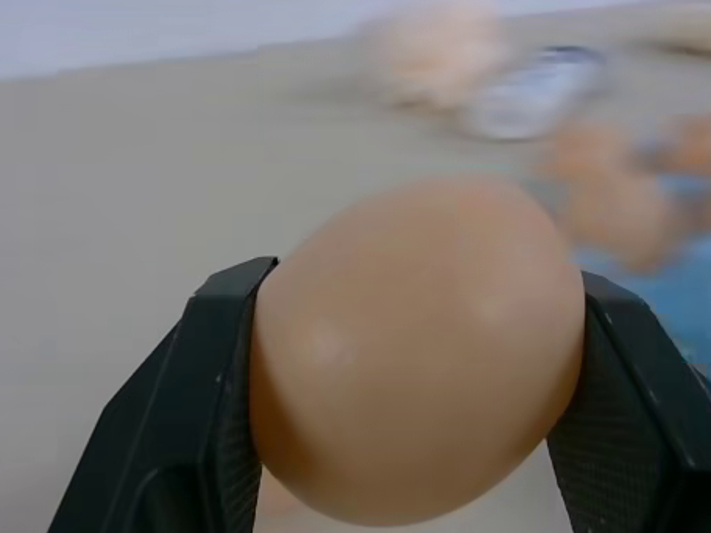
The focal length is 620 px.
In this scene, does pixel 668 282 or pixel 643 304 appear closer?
pixel 643 304

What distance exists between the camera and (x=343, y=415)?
0.071 m

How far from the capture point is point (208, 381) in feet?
0.218

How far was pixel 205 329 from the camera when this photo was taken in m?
0.074

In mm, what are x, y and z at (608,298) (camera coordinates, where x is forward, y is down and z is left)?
(80, 4, -33)

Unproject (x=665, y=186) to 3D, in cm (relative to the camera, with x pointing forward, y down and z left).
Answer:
(20.8, -2.8, -10.6)

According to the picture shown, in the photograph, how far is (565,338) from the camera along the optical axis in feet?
0.247

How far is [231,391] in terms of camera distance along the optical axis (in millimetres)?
68

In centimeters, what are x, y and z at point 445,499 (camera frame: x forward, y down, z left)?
(7.5, 2.8, -1.1)

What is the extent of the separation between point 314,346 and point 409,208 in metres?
0.022

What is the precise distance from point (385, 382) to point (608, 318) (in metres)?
0.029

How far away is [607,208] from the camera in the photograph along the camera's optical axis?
0.201m

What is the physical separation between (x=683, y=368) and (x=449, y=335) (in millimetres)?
26

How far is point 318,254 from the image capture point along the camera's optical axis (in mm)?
80

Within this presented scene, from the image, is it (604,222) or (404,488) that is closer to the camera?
(404,488)

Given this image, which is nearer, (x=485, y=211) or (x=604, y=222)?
(x=485, y=211)

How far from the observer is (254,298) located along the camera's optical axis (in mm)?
82

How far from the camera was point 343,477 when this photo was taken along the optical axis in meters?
0.073

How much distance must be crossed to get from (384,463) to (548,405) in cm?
2.1
